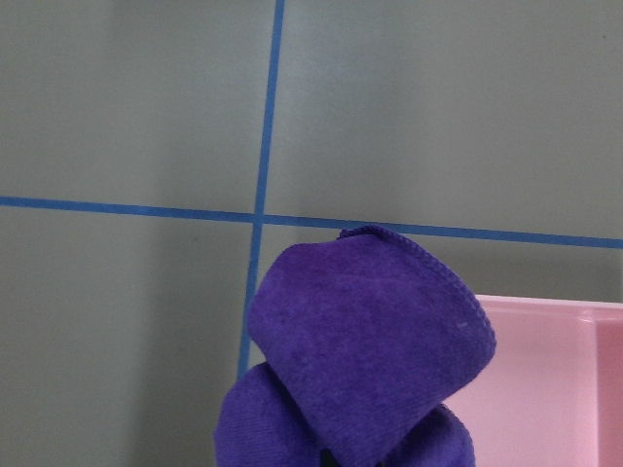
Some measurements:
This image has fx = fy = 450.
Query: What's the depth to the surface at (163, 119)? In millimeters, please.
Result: ~490 millimeters
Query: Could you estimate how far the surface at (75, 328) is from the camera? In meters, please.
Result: ~0.457 meters
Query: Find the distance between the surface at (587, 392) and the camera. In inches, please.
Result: ~17.8 inches
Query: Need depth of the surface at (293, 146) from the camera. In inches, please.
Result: ~19.2 inches
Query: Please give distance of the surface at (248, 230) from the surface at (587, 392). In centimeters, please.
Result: ~38.2 centimeters
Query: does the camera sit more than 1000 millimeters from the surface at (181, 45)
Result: no
